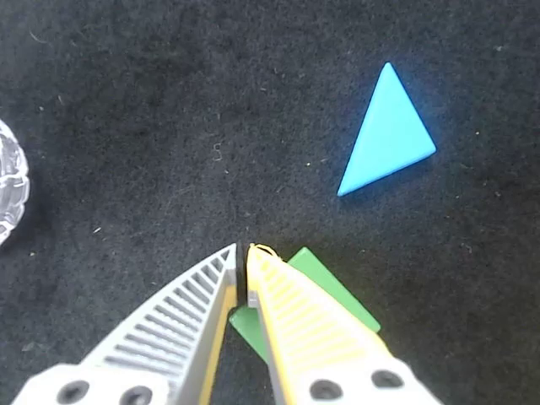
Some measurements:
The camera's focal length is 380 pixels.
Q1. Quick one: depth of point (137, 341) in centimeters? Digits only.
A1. 8.8

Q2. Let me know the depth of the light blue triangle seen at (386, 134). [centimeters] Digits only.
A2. 12.4

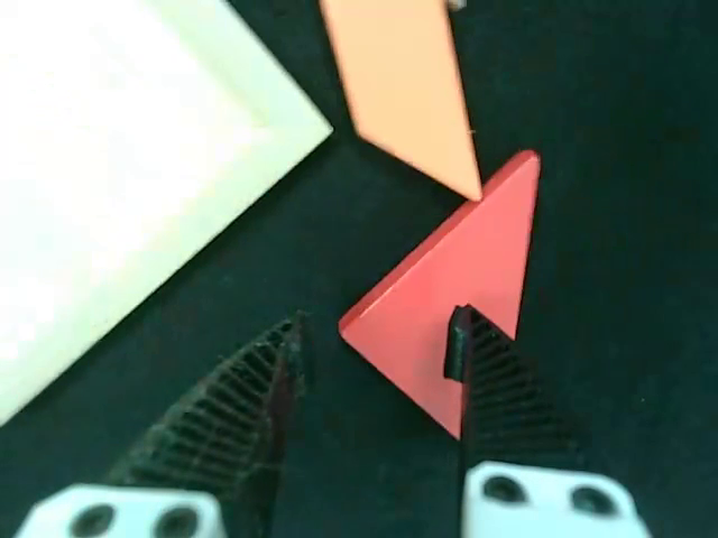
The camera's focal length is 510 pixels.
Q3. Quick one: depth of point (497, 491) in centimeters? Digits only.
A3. 7.8

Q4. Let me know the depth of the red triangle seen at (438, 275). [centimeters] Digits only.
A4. 14.2

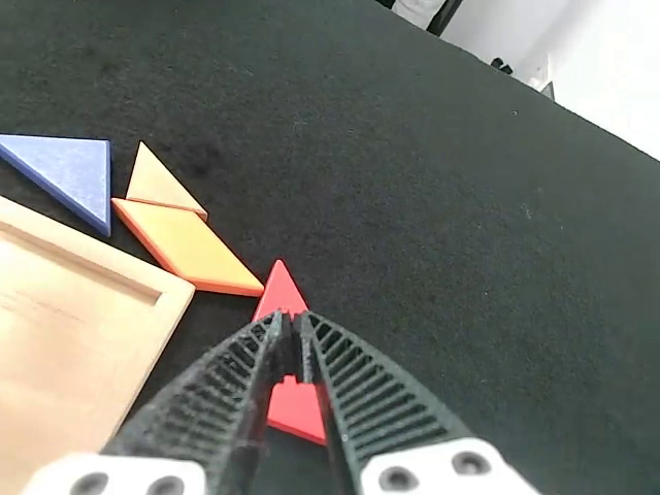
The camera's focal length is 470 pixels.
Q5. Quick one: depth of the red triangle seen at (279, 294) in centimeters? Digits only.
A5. 20.6

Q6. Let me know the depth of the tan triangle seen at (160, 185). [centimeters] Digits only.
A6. 21.5

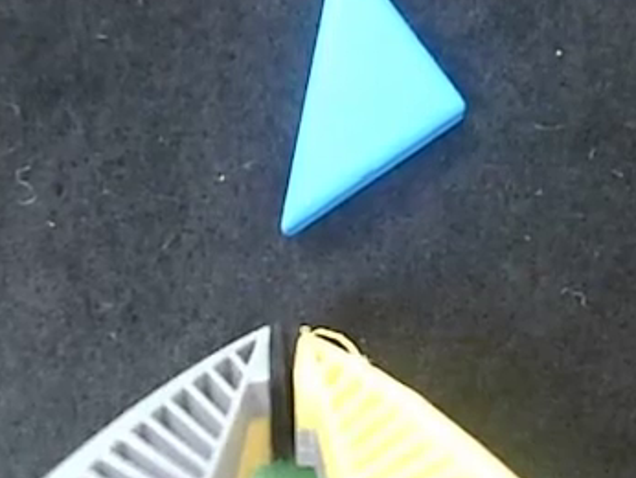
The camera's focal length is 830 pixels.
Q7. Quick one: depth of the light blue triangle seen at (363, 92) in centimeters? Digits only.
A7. 12.6

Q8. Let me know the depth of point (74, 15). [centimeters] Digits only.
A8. 14.0

